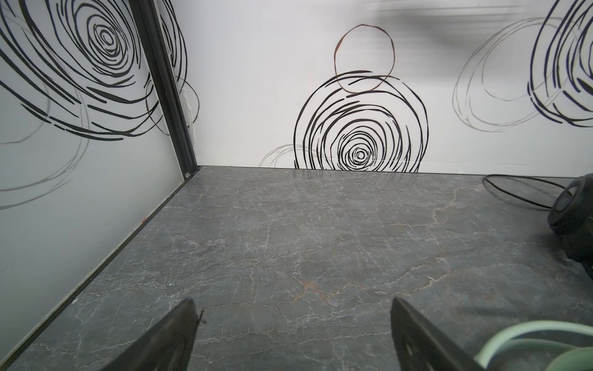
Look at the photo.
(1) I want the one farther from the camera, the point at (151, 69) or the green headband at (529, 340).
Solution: the point at (151, 69)
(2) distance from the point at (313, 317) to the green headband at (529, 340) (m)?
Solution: 0.204 meters
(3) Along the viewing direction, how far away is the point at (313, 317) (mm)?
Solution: 214 millimeters
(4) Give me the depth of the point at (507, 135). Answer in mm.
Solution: 460 millimeters
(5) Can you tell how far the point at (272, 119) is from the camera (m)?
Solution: 0.493 meters
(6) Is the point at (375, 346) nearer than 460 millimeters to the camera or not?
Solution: yes
